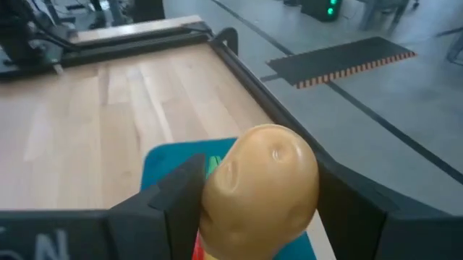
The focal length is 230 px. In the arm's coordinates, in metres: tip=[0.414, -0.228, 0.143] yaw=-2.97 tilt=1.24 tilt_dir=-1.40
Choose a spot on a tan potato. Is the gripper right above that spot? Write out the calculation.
Tan potato: pixel (261, 192)
Going straight down, the gripper lands at: (253, 168)
Gap right in the picture ≈ 0.000 m
Gap up in the picture ≈ -0.024 m
Picture right, in the arm's axes = (cos(yaw), sin(yaw)) = (cos(-2.97), sin(-2.97)) = (-0.985, -0.171)
Picture up, in the arm's axes = (-sin(yaw), cos(yaw)) = (0.171, -0.985)
Move = gap right × picture right + gap up × picture up = 0.000 × (-0.985, -0.171) + (-0.024) × (0.171, -0.985) = (-0.004, 0.024) m
New position = tip + move = (0.414, -0.228) + (-0.004, 0.024) = (0.410, -0.204) m
Distance to move = √((-0.004)² + 0.024²) = 0.024 m
Lined up (within 0.02 m)? 0.024 ≥ 0.02, so no
